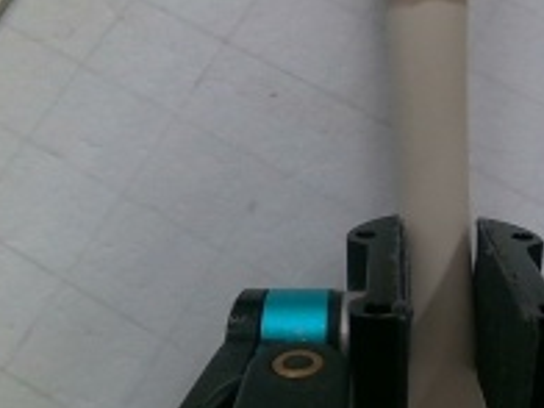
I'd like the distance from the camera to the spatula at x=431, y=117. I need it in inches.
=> About 4.0 in
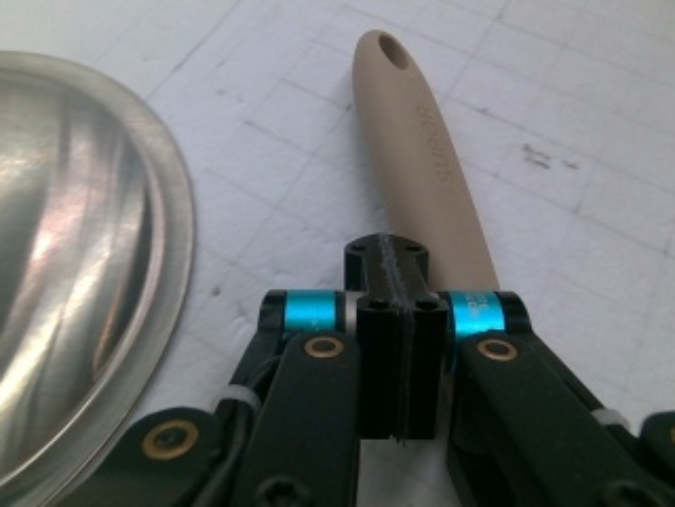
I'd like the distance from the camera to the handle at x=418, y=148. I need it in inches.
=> About 3.9 in
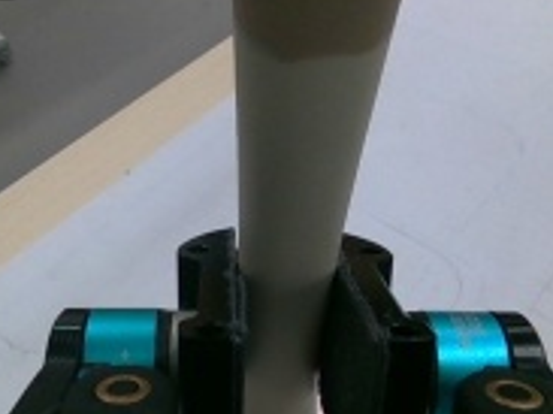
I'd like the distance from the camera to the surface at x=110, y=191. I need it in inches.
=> About 17.3 in
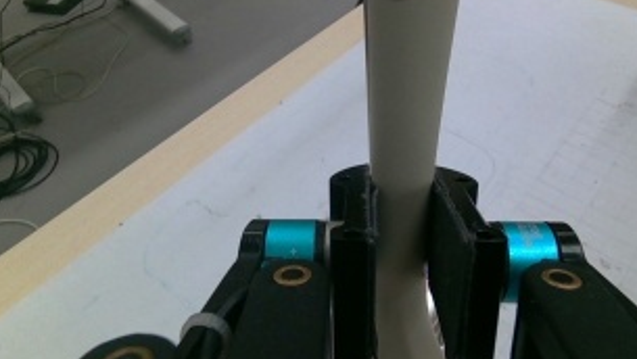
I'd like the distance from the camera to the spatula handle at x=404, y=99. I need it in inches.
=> About 3.2 in
